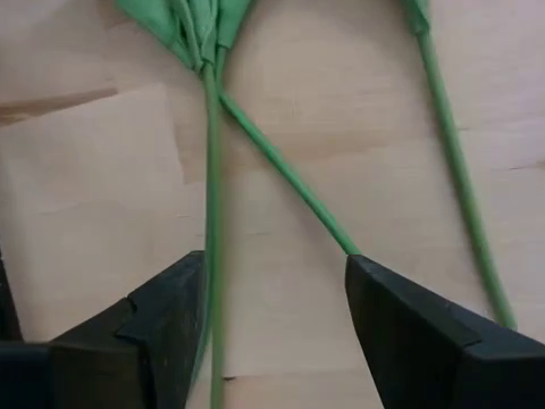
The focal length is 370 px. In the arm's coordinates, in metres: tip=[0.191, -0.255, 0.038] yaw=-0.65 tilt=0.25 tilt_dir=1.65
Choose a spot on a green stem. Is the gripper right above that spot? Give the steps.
Green stem: pixel (451, 136)
Where the gripper would land: (290, 238)
Gap right in the image: about 0.057 m
Gap up in the image: about 0.041 m
Image right, in the arm's axes = (cos(yaw), sin(yaw)) = (cos(-0.65), sin(-0.65)) = (0.796, -0.605)
Image up, in the arm's axes = (-sin(yaw), cos(yaw)) = (0.605, 0.796)
Move = gap right * image right + gap up * image up = 0.057 * (0.796, -0.605) + 0.041 * (0.605, 0.796) = (0.070, -0.002) m
Target = tip + move = (0.191, -0.255) + (0.070, -0.002) = (0.261, -0.257) m
Length of the move = sqrt(0.070^2 + (-0.002)^2) = 0.070 m
Lined up (within 0.02 m)? 0.070 >= 0.02, so no
